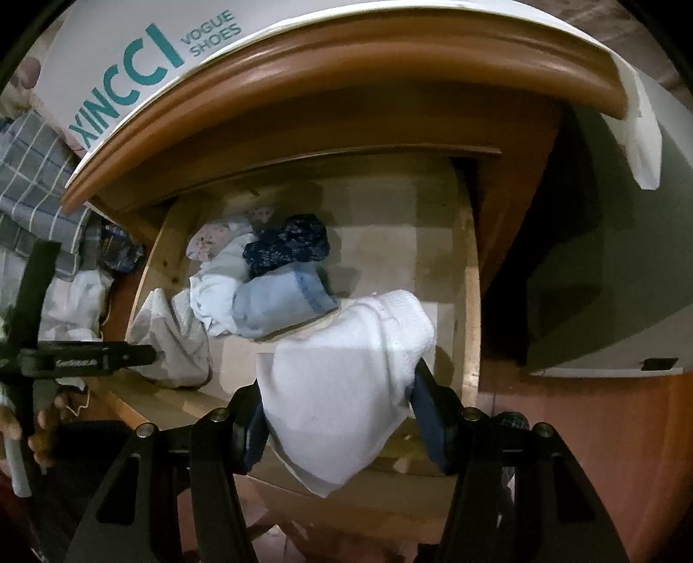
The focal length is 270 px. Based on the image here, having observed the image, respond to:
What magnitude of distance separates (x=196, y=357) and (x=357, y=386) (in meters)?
0.23

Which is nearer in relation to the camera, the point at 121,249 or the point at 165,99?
the point at 165,99

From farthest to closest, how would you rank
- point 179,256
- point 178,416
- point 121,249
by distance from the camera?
point 121,249 > point 179,256 > point 178,416

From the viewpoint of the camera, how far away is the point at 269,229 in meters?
0.30

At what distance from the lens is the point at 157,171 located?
0.538ft

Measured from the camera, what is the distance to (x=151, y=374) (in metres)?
0.21

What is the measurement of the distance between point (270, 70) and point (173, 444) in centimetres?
13.3

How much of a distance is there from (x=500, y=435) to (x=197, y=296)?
30.6 centimetres

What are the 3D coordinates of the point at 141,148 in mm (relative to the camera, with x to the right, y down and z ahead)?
(-113, -80, 99)

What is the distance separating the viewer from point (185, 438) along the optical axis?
2.62 inches

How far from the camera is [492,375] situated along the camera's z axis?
0.42 meters

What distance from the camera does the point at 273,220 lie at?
314 mm

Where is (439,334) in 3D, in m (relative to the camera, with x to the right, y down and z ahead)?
(0.083, 0.037, 0.224)

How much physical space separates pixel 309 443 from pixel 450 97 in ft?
0.52

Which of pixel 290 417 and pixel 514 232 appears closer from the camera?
pixel 290 417

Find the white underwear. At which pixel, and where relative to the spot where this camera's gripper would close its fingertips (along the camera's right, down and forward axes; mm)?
(346,389), offset (-1, 0, -33)

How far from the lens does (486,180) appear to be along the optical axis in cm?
15.7

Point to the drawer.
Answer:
(469,303)

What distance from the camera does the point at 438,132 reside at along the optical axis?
0.382ft
